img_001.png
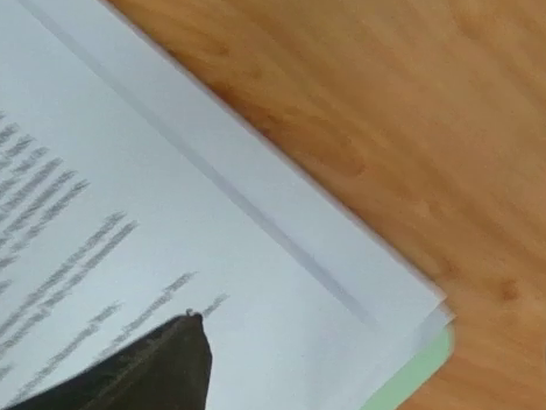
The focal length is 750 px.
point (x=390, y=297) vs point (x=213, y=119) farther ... point (x=390, y=297)
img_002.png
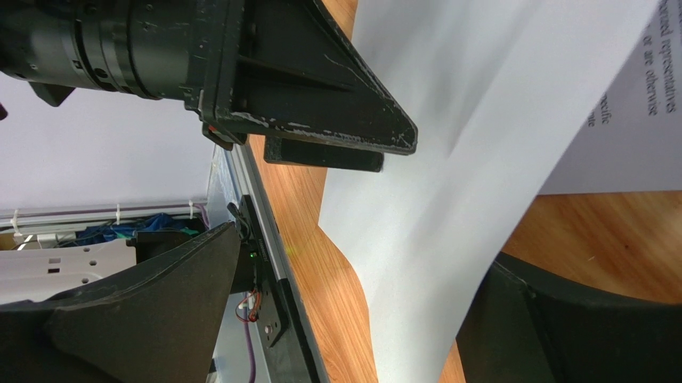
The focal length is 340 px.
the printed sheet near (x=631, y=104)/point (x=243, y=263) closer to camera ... printed sheet near (x=631, y=104)
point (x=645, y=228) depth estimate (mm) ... 111
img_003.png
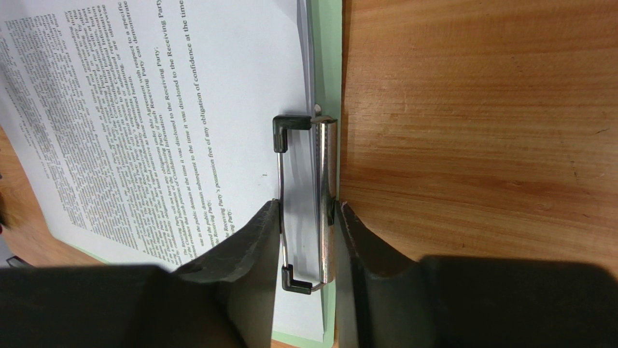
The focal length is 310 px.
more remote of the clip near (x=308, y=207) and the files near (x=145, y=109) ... files
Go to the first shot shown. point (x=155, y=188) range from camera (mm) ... 212
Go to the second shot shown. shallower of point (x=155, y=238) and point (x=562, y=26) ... point (x=562, y=26)
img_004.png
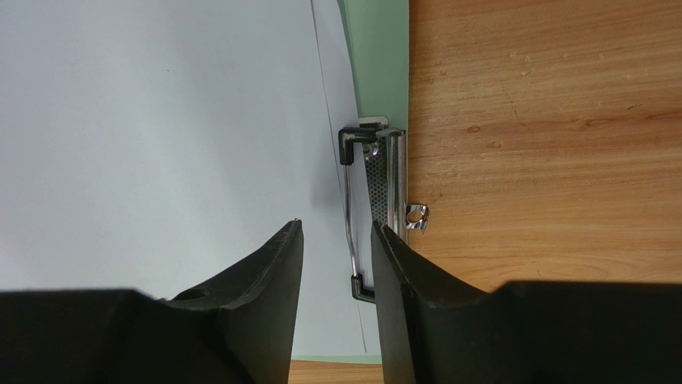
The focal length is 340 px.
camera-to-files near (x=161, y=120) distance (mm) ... 155
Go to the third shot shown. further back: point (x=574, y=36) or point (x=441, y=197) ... point (x=441, y=197)
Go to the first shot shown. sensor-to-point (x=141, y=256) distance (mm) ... 219
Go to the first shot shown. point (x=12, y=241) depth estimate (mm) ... 207
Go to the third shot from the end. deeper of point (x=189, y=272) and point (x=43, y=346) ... point (x=189, y=272)
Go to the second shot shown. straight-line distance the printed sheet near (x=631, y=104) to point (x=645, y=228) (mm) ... 41
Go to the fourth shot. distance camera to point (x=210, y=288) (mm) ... 78
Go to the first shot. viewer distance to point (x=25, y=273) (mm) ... 211
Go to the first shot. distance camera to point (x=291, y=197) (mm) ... 225
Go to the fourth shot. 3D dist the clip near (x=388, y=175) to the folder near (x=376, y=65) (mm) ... 46
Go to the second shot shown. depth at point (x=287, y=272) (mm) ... 392
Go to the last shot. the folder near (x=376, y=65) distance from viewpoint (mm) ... 134
